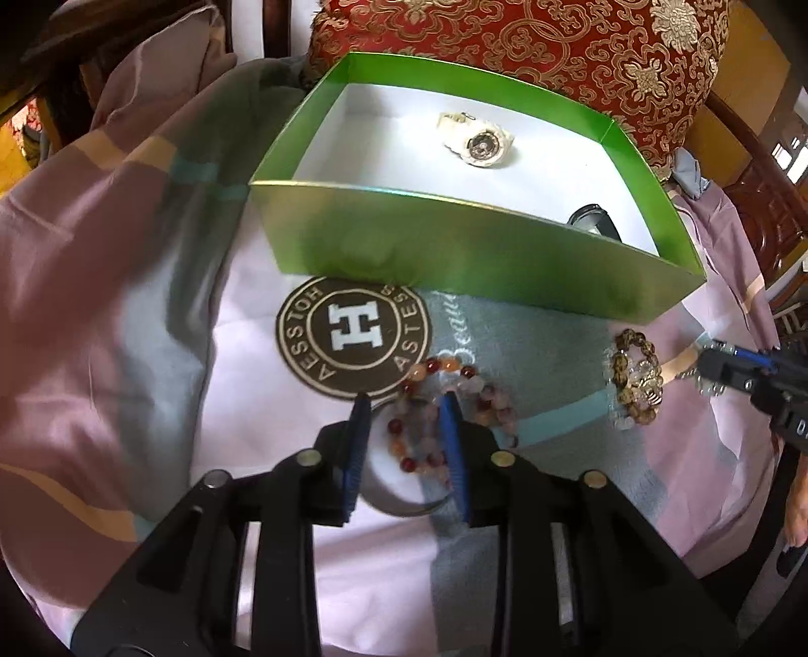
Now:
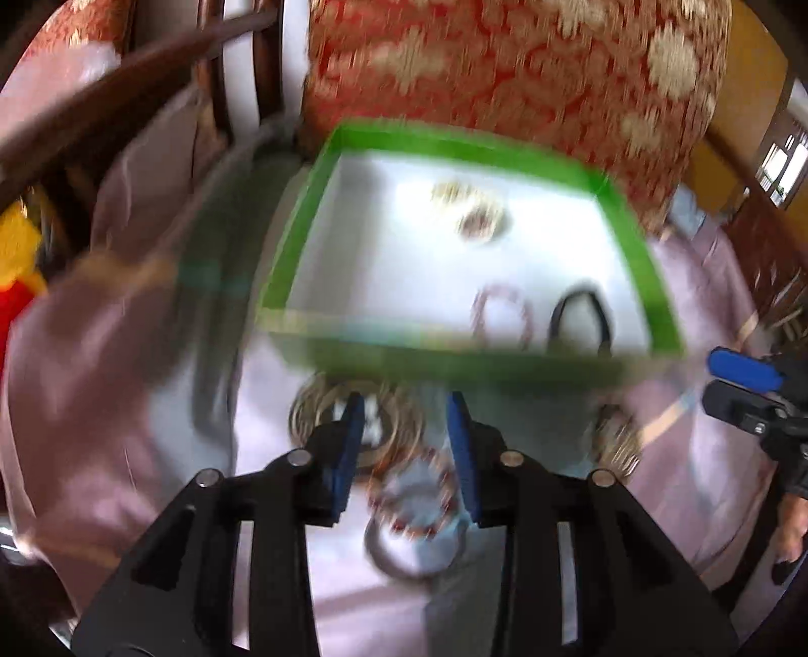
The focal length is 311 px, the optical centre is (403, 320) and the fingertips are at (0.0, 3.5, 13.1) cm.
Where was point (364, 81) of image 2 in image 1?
[375, 9]
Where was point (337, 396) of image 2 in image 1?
[332, 303]
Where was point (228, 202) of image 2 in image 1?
[233, 108]
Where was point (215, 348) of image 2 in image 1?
[202, 245]
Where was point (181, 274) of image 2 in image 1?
[176, 164]
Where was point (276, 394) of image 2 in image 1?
[264, 297]
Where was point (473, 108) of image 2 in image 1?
[482, 40]
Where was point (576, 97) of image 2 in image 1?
[582, 36]
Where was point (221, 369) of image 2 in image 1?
[207, 269]
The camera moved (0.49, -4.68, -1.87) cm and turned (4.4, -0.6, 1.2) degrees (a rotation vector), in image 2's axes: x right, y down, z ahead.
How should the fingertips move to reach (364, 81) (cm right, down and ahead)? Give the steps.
Same point in image 1: (375, 9)
Lens distortion: too large to triangulate
Depth ≈ 19.5 cm
Right of the camera ≈ -3.2 cm
Down from the camera ≈ -19.3 cm
Offset = (right, down, depth) - fingertips = (-3.2, -19.3, 19.5) - (0.0, 3.5, 13.1) = (-3.2, -22.8, 6.4) cm
Between the fingers? no
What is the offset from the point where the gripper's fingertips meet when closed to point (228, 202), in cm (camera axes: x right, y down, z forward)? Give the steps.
Same point in image 1: (233, 108)
Lens distortion: too large to triangulate
Depth ≈ 18.1 cm
Right of the camera ≈ -12.3 cm
Down from the camera ≈ -8.3 cm
Offset = (right, down, depth) - fingertips = (-12.3, -8.3, 18.1) - (0.0, 3.5, 13.1) = (-12.3, -11.8, 5.0) cm
Between the fingers? no
